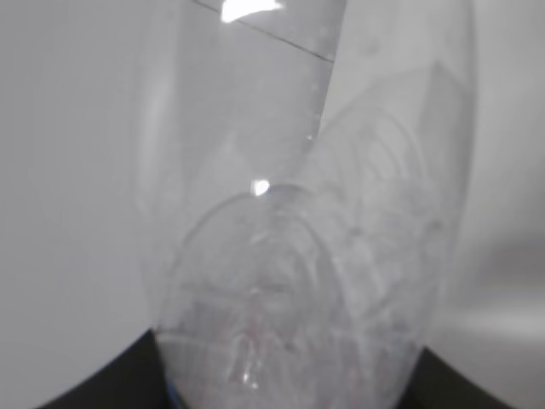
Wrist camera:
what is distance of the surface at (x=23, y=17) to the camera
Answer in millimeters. roughly 302 mm
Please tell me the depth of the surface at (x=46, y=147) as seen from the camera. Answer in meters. roughly 0.302 m
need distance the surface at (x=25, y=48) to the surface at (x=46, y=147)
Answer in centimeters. roughly 7.3 cm
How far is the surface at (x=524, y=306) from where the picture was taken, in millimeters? roughly 136 mm
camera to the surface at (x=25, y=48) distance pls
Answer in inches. roughly 11.9 in
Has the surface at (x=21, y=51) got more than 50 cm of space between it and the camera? no
